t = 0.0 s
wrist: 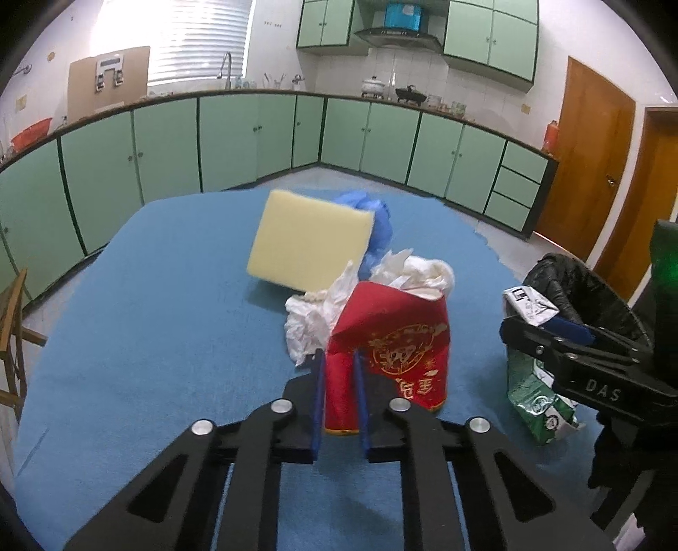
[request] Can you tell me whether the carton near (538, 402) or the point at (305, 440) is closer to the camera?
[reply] point at (305, 440)
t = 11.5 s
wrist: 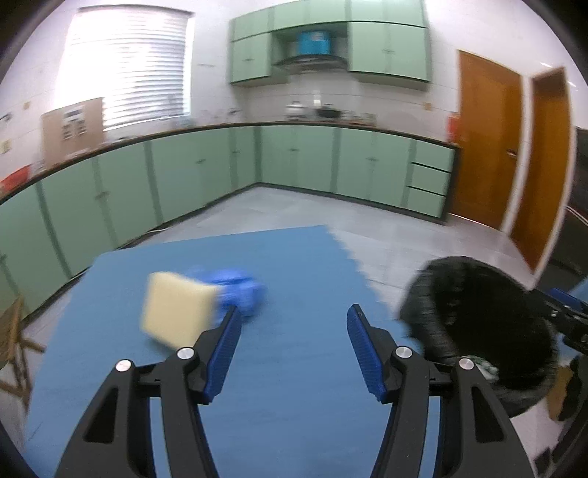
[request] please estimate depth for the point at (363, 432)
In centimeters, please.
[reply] 15.5
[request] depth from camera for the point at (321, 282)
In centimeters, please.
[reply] 34.9
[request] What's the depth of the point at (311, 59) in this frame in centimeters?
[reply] 165.4
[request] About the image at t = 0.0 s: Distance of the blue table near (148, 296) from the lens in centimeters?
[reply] 20.0
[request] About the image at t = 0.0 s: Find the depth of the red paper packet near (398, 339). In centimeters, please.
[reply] 12.9
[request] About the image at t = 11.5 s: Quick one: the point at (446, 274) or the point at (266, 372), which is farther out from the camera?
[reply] point at (446, 274)
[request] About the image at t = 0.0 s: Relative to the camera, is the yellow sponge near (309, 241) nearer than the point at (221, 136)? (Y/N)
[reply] Y
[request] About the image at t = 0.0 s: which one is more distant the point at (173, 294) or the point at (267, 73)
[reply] point at (267, 73)
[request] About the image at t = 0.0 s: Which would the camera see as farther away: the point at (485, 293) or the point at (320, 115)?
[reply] point at (320, 115)
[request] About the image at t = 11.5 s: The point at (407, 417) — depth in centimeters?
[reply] 4.4
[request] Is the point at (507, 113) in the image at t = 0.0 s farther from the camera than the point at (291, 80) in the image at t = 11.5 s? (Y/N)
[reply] N
